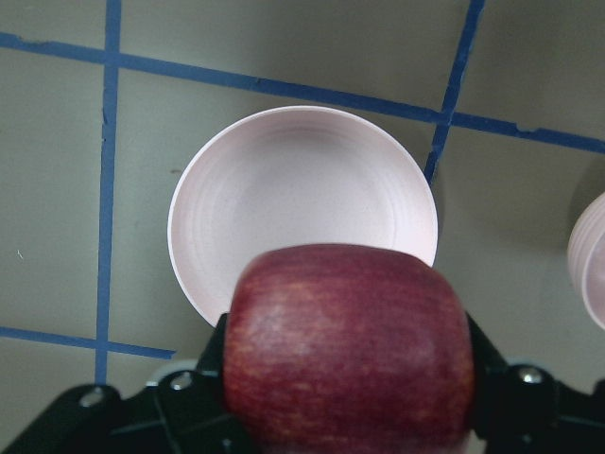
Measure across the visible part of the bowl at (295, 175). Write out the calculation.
Actual size ≈ 18.4 cm
Opposite edges: (168, 237), (417, 168)
Size in pixels = √((417 - 168)² + (237 - 168)²) = 258 px
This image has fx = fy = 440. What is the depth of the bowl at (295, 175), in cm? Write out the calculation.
Depth = focal length × actual size / size in pixels = 440 × 18.4 / 258 = 31.4 cm
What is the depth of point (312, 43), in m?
0.305
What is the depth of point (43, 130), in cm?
32.0
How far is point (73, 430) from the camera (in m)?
0.088
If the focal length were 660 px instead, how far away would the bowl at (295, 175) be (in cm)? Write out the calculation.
Depth = focal length × actual size / size in pixels = 660 × 18.4 / 258 = 47.1 cm
